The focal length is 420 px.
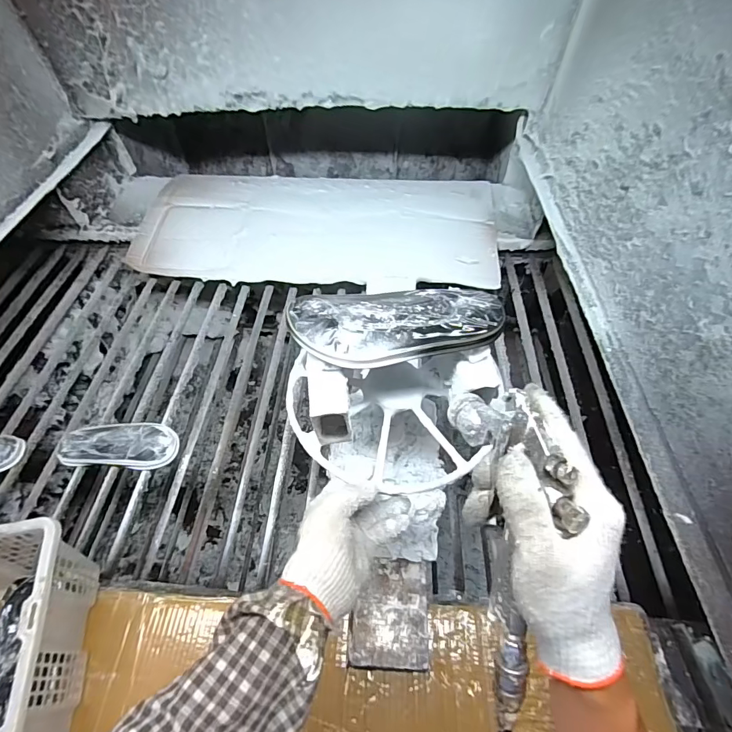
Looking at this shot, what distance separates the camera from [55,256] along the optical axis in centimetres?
121.2

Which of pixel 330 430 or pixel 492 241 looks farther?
pixel 492 241

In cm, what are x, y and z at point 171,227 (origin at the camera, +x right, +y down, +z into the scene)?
(-53.8, -38.4, 115.2)

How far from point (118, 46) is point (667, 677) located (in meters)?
1.647

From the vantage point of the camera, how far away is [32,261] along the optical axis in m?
1.212

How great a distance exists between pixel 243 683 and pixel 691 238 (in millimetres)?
728

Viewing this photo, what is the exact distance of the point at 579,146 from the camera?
872 millimetres

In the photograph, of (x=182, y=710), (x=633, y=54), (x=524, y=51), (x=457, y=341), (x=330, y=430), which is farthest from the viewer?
(x=524, y=51)

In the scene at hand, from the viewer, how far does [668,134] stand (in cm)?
61.4

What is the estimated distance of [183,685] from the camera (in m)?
0.328

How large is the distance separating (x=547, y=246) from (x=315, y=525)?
995 mm

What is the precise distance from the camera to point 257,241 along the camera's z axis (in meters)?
1.137

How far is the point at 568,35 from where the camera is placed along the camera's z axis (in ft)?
3.059

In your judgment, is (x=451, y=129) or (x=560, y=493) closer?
(x=560, y=493)

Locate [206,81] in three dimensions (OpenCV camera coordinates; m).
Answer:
(-0.419, -0.749, 1.093)

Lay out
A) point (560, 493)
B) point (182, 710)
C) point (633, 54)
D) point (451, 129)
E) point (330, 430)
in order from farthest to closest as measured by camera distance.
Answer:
point (451, 129)
point (633, 54)
point (330, 430)
point (182, 710)
point (560, 493)

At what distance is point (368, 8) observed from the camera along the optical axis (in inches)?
38.11

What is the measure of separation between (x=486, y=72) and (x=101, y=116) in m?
1.057

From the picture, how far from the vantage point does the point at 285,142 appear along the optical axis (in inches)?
64.48

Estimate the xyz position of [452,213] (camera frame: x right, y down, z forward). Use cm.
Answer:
(24.2, -42.6, 115.8)

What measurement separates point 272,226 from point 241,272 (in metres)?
0.170

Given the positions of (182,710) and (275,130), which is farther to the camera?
(275,130)

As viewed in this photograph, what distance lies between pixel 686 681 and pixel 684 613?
93mm
